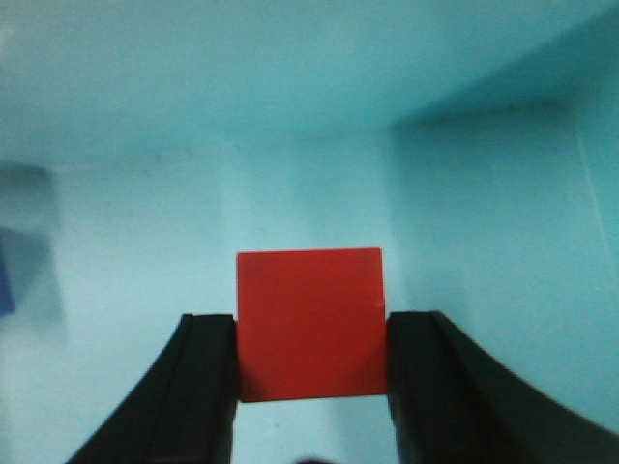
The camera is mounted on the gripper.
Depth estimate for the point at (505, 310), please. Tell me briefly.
Around 20.2 cm.
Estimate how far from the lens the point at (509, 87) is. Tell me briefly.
About 19.3 cm.
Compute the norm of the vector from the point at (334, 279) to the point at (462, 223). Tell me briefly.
Looks like 11.6 cm.
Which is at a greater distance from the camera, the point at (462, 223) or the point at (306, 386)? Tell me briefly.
I think the point at (462, 223).
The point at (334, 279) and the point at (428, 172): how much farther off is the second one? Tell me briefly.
Looks like 10.1 cm.
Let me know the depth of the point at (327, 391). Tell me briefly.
It's about 10.7 cm away.
